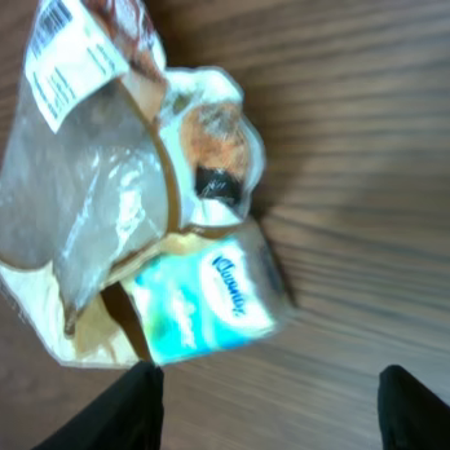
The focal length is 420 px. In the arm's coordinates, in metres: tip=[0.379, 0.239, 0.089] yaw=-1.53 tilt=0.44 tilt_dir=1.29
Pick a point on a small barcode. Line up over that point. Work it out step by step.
Small barcode: at (53, 25)
Spot straight below the gripper: (373, 254)
Offset right in the picture ≈ -0.119 m
Offset up in the picture ≈ 0.091 m
Picture right, in the arm's axes = (cos(yaw), sin(yaw)) = (cos(-1.53), sin(-1.53)) = (0.041, -0.999)
Picture up, in the arm's axes = (-sin(yaw), cos(yaw)) = (0.999, 0.041)
Move = offset right · picture right + offset up · picture up = -0.119 · (0.041, -0.999) + 0.091 · (0.999, 0.041) = (0.086, 0.123) m
Target = tip + move = (0.379, 0.239) + (0.086, 0.123) = (0.465, 0.362) m
Length of the move = √(0.086² + 0.123²) = 0.150 m
Already lined up (within 0.02 m)? 0.150 ≥ 0.02, so no
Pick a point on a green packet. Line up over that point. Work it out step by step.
Green packet: at (208, 295)
Spot straight below the gripper: (373, 254)
Offset right in the picture ≈ -0.064 m
Offset up in the picture ≈ -0.019 m
Picture right, in the arm's axes = (cos(yaw), sin(yaw)) = (cos(-1.53), sin(-1.53)) = (0.041, -0.999)
Picture up, in the arm's axes = (-sin(yaw), cos(yaw)) = (0.999, 0.041)
Move = offset right · picture right + offset up · picture up = -0.064 · (0.041, -0.999) + (-0.019) · (0.999, 0.041) = (-0.022, 0.063) m
Target = tip + move = (0.379, 0.239) + (-0.022, 0.063) = (0.357, 0.302) m
Length of the move = √((-0.022)² + 0.063²) = 0.067 m
Already lined up (within 0.02 m)? 0.067 ≥ 0.02, so no
